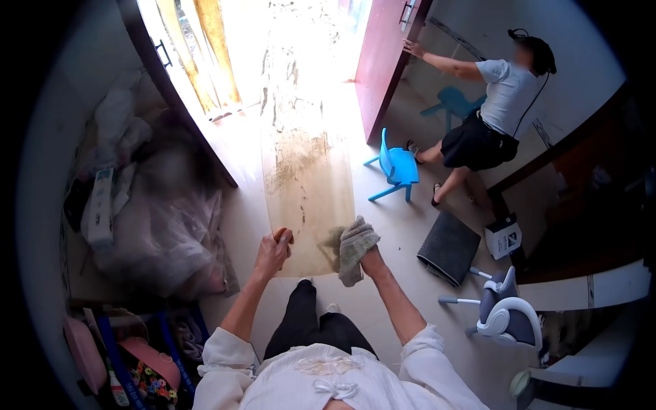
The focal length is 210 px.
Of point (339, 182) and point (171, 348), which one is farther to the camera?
point (171, 348)

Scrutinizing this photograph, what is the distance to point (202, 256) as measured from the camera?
3.398ft

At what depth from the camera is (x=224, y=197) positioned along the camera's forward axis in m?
1.429

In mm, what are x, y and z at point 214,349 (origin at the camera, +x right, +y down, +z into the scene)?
(-223, 239, 280)

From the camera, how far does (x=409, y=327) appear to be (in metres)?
0.375

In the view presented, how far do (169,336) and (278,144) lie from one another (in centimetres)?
126.4

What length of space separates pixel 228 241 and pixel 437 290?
165.9 centimetres

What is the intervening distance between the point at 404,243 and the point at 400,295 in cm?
119.5

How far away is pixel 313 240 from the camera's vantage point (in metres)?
0.448

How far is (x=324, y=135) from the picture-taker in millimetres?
449

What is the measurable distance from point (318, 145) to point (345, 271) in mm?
283

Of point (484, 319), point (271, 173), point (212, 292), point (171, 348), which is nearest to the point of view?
point (271, 173)

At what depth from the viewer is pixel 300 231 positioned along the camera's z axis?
1.484 feet

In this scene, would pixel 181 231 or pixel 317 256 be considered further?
pixel 181 231

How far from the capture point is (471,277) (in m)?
1.402

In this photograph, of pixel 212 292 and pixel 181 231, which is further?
pixel 212 292

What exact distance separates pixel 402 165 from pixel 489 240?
40.67 inches

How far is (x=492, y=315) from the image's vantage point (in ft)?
2.893

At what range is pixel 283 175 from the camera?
1.401 feet

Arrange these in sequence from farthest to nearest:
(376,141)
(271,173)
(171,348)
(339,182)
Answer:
(376,141) > (171,348) > (339,182) > (271,173)

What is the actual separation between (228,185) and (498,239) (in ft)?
7.399

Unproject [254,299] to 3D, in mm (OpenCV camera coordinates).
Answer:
(-159, 159, 366)

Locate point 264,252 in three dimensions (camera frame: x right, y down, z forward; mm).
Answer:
(-145, 70, 402)
